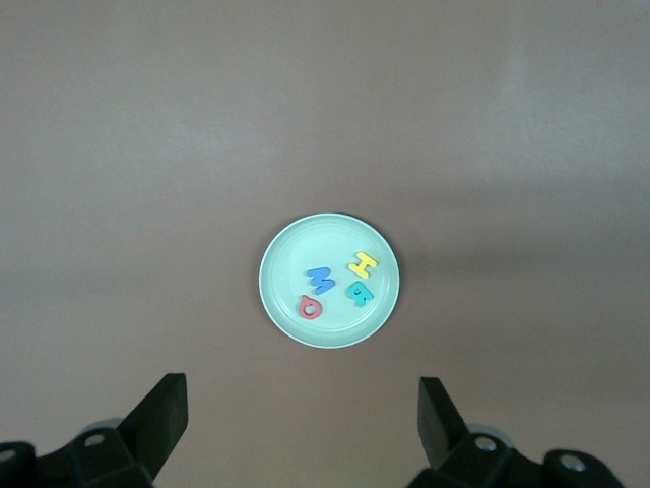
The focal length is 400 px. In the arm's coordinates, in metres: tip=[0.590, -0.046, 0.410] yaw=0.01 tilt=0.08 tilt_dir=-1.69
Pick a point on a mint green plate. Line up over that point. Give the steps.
Mint green plate: pixel (319, 241)
Going straight down, the gripper lands at: (323, 244)
Error right in the picture ≈ -0.006 m
Error up in the picture ≈ 0.004 m
Picture right, in the arm's axes = (cos(yaw), sin(yaw)) = (cos(0.01), sin(0.01)) = (1.000, 0.010)
Picture up, in the arm's axes = (-sin(yaw), cos(yaw)) = (-0.010, 1.000)
Move = error right × picture right + error up × picture up = -0.006 × (1.000, 0.010) + 0.004 × (-0.010, 1.000) = (-0.006, 0.004) m
New position = tip + move = (0.590, -0.046) + (-0.006, 0.004) = (0.584, -0.042) m
Distance to move = √((-0.006)² + 0.004²) = 0.007 m
Lined up before moving (within 0.02 m)? 0.007 < 0.02, so yes
